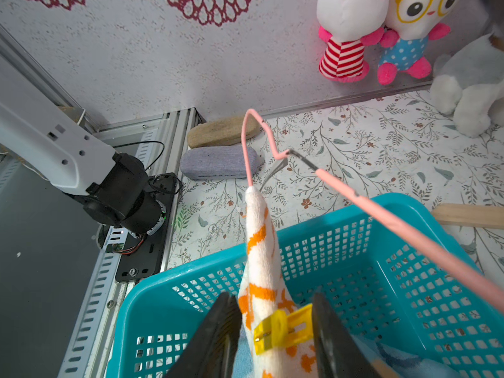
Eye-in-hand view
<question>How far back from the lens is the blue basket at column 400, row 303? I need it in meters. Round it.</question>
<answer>~0.28 m</answer>
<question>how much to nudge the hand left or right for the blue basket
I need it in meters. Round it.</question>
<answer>0.17 m right</answer>
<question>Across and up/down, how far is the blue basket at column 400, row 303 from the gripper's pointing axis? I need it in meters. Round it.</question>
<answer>0.17 m right, then 0.17 m down</answer>
